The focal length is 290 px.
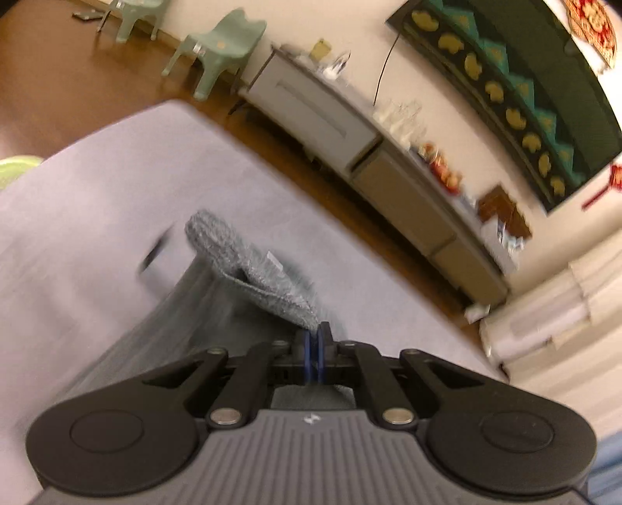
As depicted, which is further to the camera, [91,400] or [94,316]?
[94,316]

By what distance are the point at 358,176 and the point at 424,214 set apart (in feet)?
1.197

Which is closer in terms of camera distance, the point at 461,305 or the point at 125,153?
the point at 125,153

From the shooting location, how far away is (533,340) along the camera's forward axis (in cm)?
145.4

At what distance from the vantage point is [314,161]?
4.862 ft

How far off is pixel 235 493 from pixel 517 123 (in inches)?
65.86

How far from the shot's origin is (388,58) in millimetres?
1178

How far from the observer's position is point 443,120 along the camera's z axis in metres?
1.301

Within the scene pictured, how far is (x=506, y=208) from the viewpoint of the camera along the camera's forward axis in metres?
1.428

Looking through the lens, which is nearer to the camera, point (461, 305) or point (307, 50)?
point (307, 50)

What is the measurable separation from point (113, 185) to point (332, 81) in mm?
1215

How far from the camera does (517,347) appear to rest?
60.24 inches

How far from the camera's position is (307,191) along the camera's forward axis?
1324 mm

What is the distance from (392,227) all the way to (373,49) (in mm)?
1033

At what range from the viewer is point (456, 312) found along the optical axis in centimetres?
164.8

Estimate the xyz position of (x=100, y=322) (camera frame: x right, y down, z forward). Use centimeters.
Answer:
(-18.3, 4.8, 19.6)

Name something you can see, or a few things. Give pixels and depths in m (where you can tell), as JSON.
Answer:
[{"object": "dark strap", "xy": [153, 252], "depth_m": 0.262}, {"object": "grey knit garment", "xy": [248, 279]}, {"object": "pale marble table", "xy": [96, 186], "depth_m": 0.247}]

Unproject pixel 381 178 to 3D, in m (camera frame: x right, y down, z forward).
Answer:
(0.316, -0.408, 1.260)
